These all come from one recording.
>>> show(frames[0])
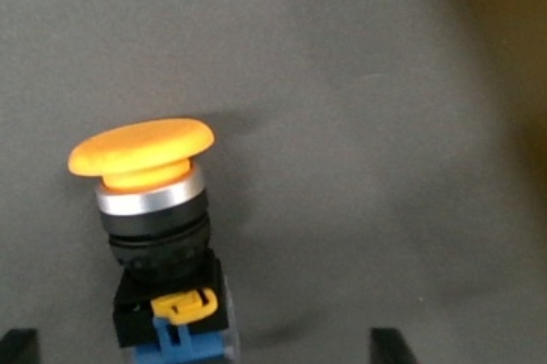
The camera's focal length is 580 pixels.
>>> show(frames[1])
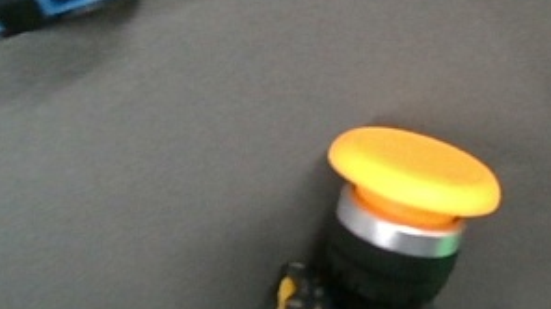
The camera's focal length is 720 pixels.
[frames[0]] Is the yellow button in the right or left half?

left

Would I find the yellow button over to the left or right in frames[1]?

right

